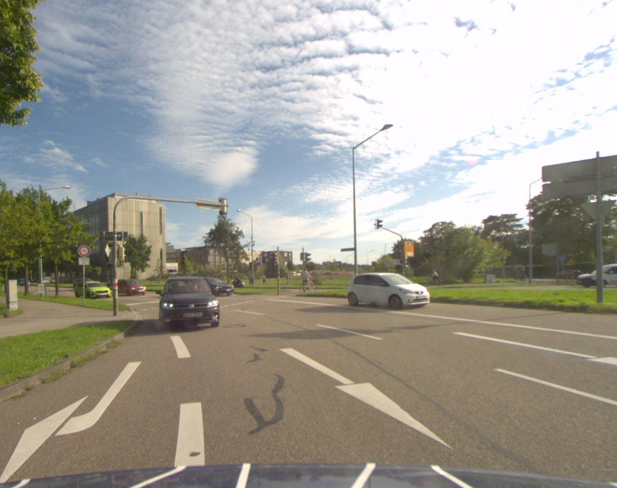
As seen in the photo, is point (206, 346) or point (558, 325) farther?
point (558, 325)

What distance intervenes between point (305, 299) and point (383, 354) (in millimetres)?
14784

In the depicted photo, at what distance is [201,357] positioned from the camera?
748cm

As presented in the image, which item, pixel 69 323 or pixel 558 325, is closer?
pixel 558 325

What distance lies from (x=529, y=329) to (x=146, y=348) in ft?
32.6

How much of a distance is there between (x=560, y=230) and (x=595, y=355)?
250ft

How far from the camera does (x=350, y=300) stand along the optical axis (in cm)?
1719

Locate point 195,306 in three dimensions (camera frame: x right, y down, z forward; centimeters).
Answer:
(-333, 180, 1023)

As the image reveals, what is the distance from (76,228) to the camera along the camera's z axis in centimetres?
2580

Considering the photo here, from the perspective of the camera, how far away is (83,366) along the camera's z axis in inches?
253

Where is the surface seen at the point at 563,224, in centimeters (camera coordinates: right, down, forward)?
(4311, -283, 7305)

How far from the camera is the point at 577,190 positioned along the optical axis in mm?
14116

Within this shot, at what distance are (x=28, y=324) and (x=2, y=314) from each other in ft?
10.2

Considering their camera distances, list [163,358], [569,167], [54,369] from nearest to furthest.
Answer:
[54,369], [163,358], [569,167]

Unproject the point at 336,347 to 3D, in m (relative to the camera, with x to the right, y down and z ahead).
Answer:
(0.57, 2.39, 8.52)

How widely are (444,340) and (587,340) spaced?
111 inches

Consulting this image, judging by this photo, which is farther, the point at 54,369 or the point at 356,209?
the point at 356,209

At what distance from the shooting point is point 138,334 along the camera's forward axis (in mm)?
10655

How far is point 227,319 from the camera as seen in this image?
13.9 meters

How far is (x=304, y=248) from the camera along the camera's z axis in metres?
29.5

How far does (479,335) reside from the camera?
9742 mm

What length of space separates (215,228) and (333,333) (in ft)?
149

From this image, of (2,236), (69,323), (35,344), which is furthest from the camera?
(2,236)
